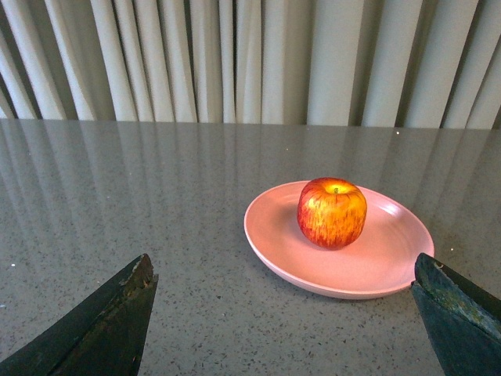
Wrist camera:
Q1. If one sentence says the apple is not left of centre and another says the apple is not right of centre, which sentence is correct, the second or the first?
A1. the first

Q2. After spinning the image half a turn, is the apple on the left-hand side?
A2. yes

